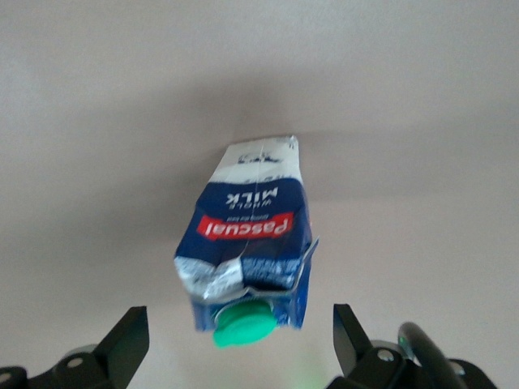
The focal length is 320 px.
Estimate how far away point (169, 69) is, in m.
0.30
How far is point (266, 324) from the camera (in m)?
0.17
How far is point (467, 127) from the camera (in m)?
0.32
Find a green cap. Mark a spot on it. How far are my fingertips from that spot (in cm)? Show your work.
Where the fingertips would meet: at (240, 309), depth ≈ 16.4 cm
Green cap: at (244, 323), depth ≈ 16.3 cm
Ahead = object depth - fingertip depth = 16.3 - 16.4 = -0.1 cm
Right of the fingertips ≈ 0.2 cm
Down from the fingertips ≈ 0.7 cm
Total distance = √(ahead² + right² + down²) = √((-0.1)² + 0.2² + 0.7²) = 0.7 cm
